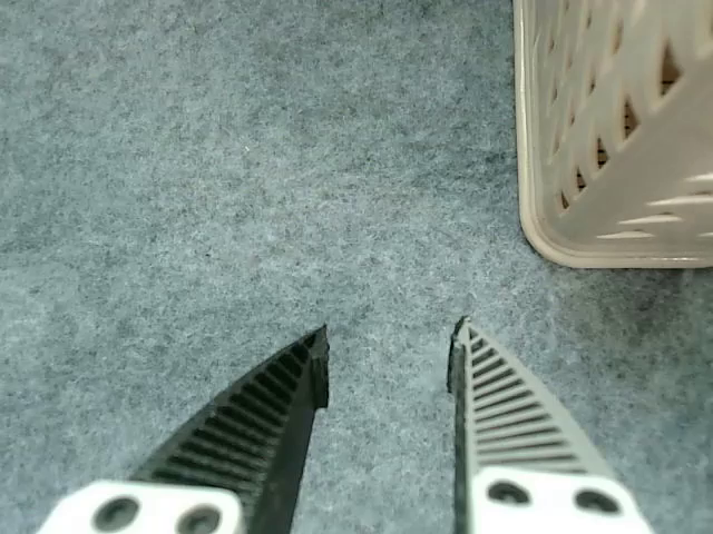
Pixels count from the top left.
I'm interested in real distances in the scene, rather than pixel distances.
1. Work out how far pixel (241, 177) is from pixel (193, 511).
Approx. 13.8 centimeters
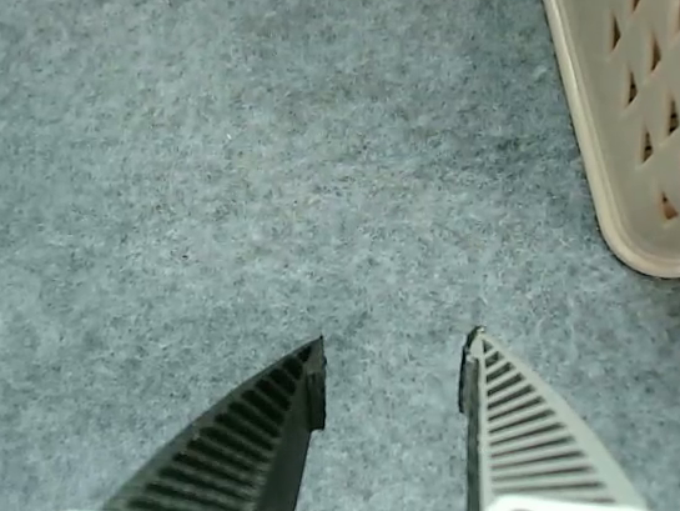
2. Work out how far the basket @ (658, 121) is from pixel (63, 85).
Approx. 19.3 centimeters
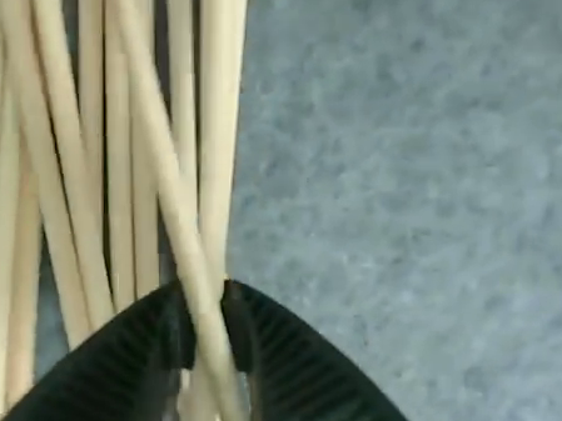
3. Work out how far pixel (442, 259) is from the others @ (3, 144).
Approx. 11.8 centimeters
